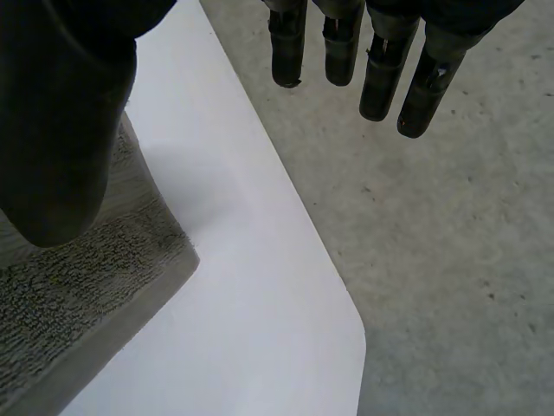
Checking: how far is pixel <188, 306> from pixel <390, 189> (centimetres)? 37.7
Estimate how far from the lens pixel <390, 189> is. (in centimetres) 53.3
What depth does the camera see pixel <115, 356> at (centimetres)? 20.4
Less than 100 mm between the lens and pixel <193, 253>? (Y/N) N
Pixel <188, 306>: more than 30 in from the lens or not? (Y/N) N
